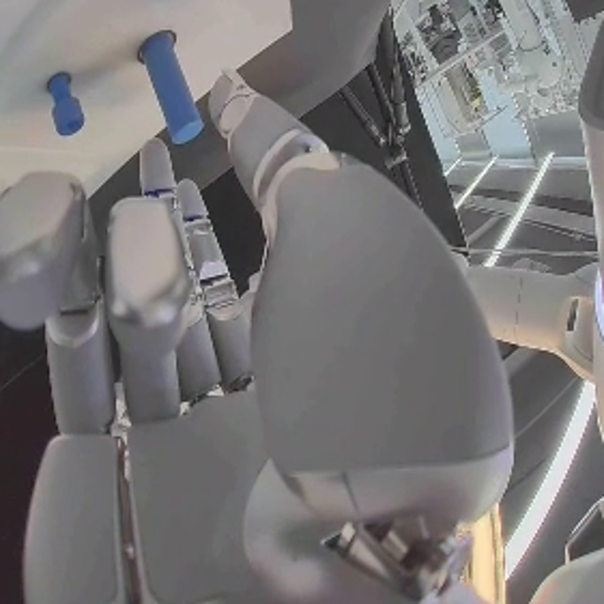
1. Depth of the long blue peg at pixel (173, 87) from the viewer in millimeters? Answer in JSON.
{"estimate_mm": 104}
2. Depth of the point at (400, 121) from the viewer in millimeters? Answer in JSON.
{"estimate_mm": 581}
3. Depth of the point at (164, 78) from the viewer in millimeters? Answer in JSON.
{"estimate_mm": 103}
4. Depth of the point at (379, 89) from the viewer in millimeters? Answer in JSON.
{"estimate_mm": 612}
